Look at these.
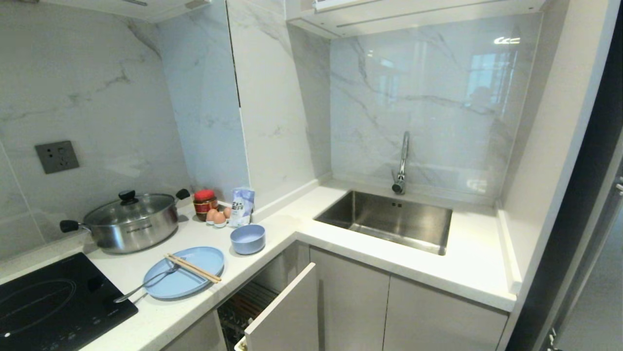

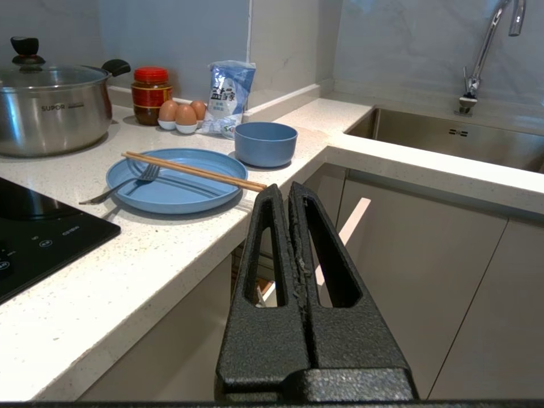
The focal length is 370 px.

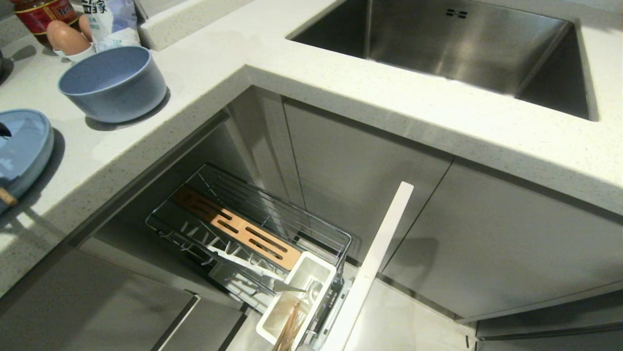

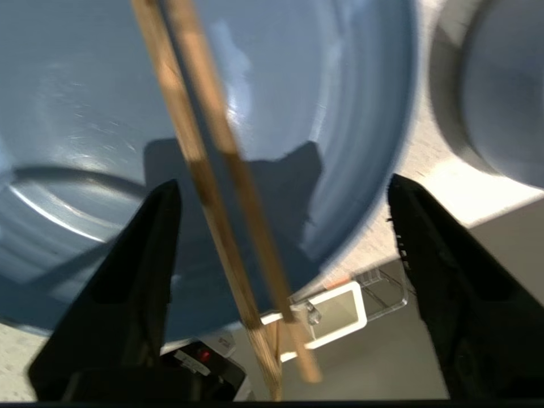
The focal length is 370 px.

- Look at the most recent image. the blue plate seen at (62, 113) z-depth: 140 mm
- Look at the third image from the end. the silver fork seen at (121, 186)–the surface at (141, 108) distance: 377 mm
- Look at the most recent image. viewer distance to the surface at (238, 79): 158 mm
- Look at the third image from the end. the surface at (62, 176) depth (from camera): 556 mm
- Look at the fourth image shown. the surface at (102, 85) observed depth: 141 mm
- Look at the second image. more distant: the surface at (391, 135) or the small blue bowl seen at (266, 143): the surface at (391, 135)
